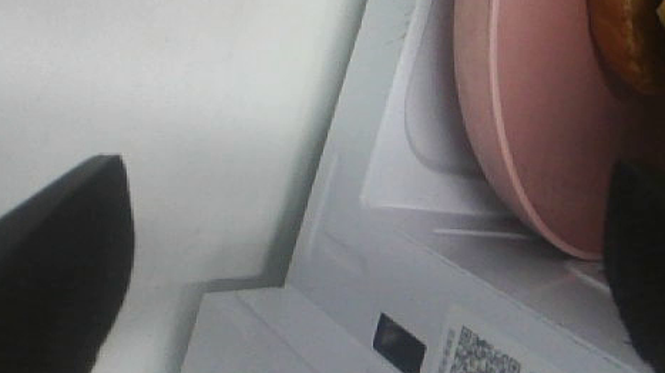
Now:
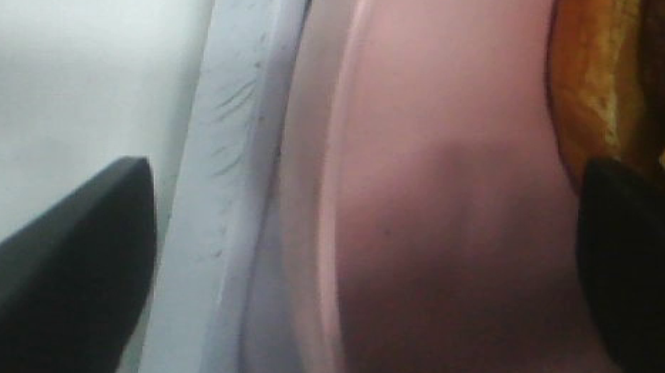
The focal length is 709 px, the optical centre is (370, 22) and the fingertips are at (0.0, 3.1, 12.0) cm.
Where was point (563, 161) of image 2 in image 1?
[591, 37]
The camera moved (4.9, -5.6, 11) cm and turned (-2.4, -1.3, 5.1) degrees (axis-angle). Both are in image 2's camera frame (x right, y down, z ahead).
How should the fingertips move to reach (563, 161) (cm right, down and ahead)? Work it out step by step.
Same point in image 1: (591, 37)
Lens distortion: small
Corrected for the turn = (591, 37) rotated by (2.4, 1.3, -5.1) degrees = (608, -13)
Shift in y = -13 − 161 = -174 px
Pixels from centre = -13 − 22 = -35 px
Depth = (focal length × move down − pixels from centre × move ahead) / shift = (709 × (-5.6) − (-35) × 11) / (-174) = (-3970.4 − (-385)) / (-174) = -3585.4 / (-174) = 20.6 cm
Right of the camera = (x − centre x) × depth / focal length = (563 − 370) × 20.6 / 709 = 5.6 cm
Down from the camera = (y − centre y) × depth / focal length = (161 − 22) × 20.6 / 709 = 4.0 cm
Offset = (right, down, depth) − fingertips = (5.6, 4.0, 20.6) − (0.0, 3.1, 12.0) = (5.6, 0.9, 8.6) cm
If I closed now, would that point be between the fingertips? no
